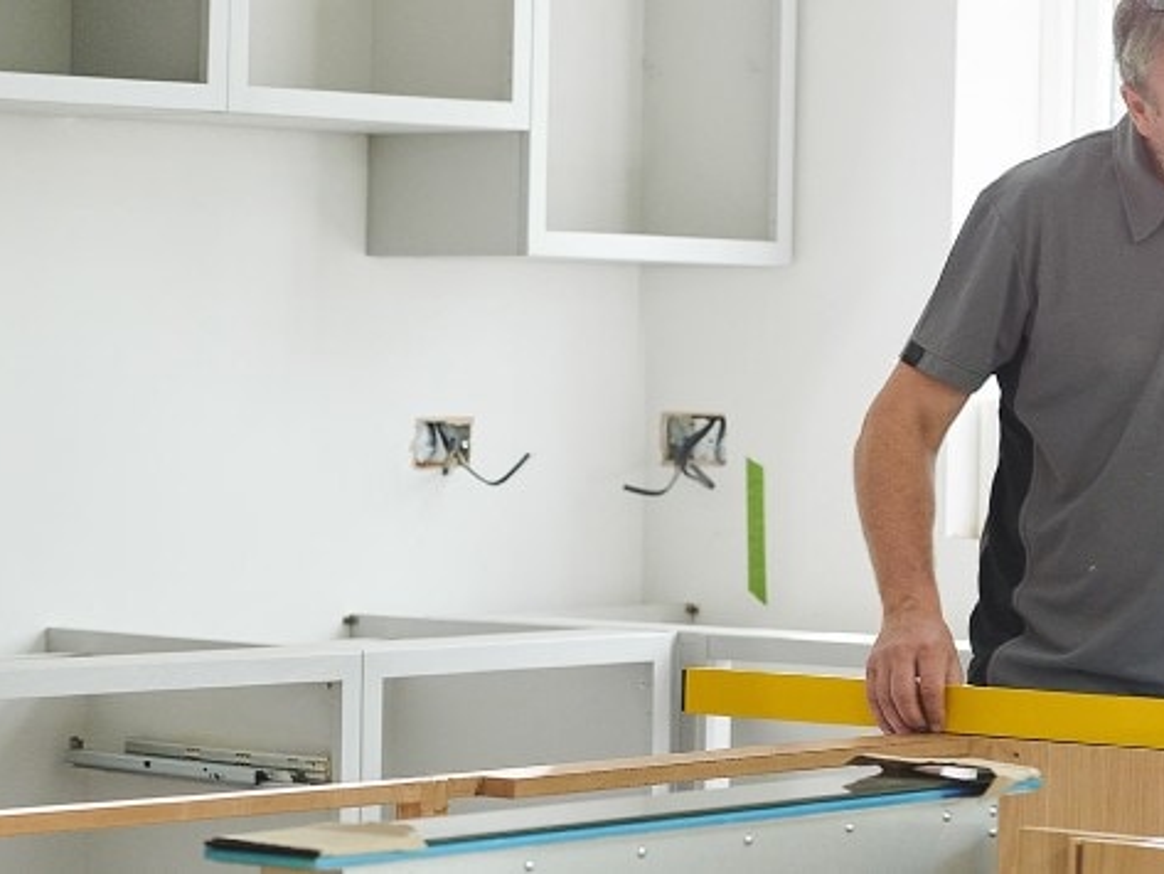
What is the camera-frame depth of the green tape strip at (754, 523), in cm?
439.8
